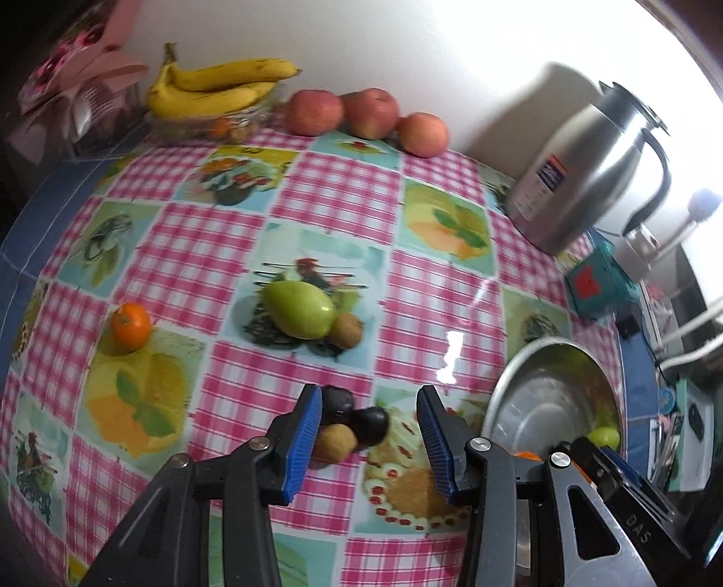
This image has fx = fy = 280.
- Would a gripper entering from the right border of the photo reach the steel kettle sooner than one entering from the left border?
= yes
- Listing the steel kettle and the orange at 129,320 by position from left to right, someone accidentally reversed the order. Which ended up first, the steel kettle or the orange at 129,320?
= the steel kettle
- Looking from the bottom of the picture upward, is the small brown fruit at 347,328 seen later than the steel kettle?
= no
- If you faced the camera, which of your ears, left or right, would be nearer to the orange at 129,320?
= right
